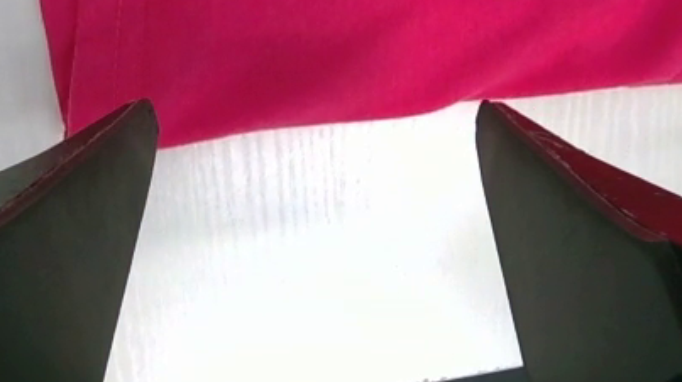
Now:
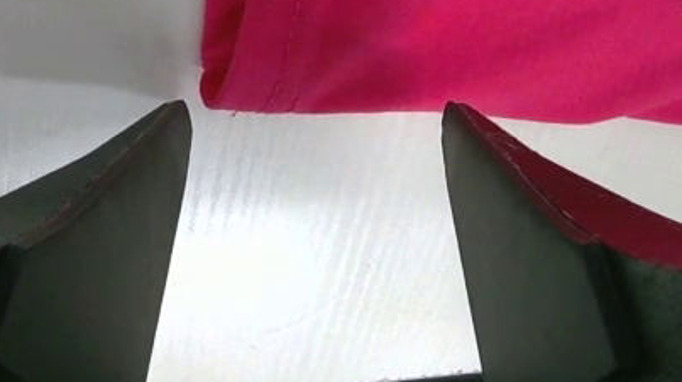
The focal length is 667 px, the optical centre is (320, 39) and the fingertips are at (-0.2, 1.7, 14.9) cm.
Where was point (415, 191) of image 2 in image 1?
[312, 212]
